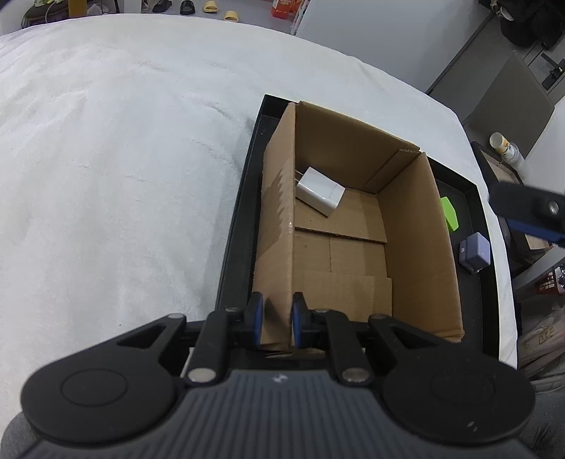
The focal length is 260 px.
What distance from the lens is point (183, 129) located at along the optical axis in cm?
29.1

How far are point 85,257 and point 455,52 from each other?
193.1 centimetres

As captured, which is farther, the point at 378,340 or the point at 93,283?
the point at 93,283

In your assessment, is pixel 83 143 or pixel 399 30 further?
pixel 399 30

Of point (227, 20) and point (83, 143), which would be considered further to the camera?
point (227, 20)

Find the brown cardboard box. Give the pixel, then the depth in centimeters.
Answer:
(417, 226), 24.1 centimeters

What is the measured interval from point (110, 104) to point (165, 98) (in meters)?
0.082

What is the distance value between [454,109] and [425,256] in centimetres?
148.1

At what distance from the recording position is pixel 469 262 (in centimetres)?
32.4

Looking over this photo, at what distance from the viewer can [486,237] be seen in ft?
1.148

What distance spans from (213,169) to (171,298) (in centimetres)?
14.5

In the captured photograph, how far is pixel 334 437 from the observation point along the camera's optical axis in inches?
1.50

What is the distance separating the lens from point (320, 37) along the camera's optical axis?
125.8cm

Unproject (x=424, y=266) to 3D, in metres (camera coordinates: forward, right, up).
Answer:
(0.223, 0.141, -0.029)

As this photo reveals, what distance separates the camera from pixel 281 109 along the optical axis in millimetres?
328

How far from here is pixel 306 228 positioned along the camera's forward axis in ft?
0.867

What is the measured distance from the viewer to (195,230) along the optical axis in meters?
0.243

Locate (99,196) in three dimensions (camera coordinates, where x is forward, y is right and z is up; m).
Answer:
(0.227, -0.186, 0.040)
